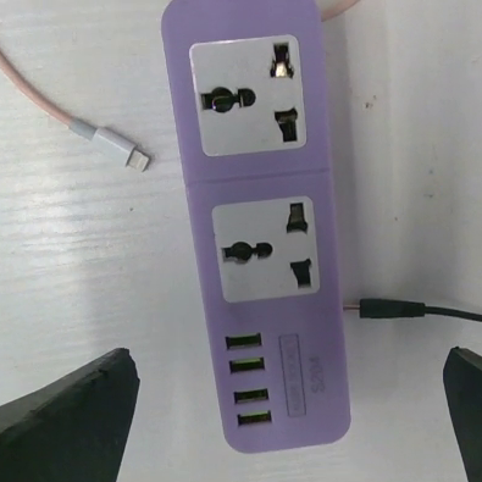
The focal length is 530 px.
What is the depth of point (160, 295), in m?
0.21
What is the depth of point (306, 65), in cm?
16.1
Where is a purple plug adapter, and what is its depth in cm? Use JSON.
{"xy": [244, 45], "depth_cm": 15.7}
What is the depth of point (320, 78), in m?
0.16
